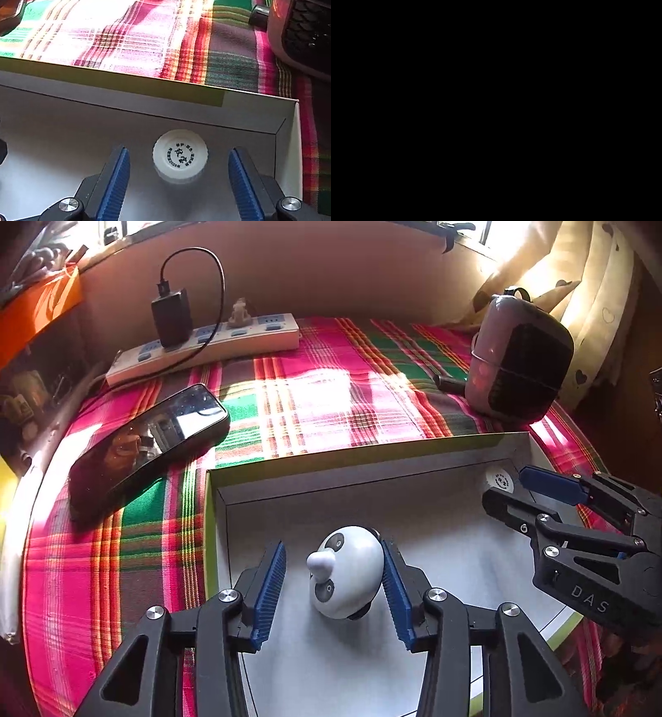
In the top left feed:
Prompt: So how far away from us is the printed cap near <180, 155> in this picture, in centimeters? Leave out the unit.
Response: 12.3

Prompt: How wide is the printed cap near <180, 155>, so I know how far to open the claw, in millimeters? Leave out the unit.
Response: 26

